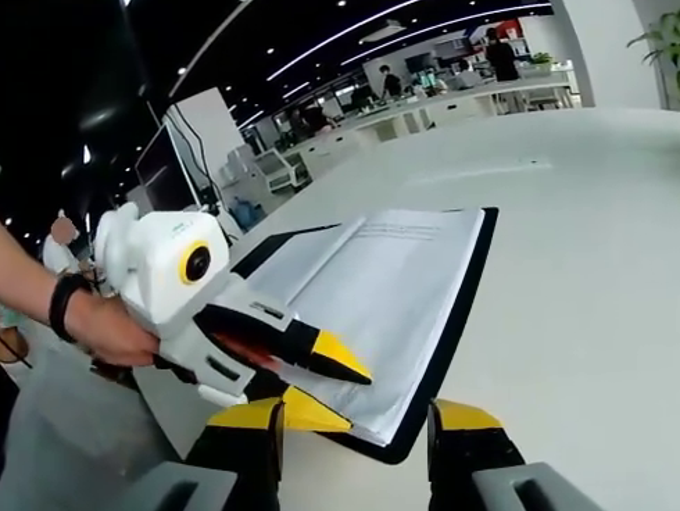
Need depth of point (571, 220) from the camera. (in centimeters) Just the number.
24.6
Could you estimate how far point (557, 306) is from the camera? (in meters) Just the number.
0.176
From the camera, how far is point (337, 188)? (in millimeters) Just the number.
760
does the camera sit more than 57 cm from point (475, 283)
No.
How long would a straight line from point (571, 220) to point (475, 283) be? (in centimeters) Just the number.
14.8
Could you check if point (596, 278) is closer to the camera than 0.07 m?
No.
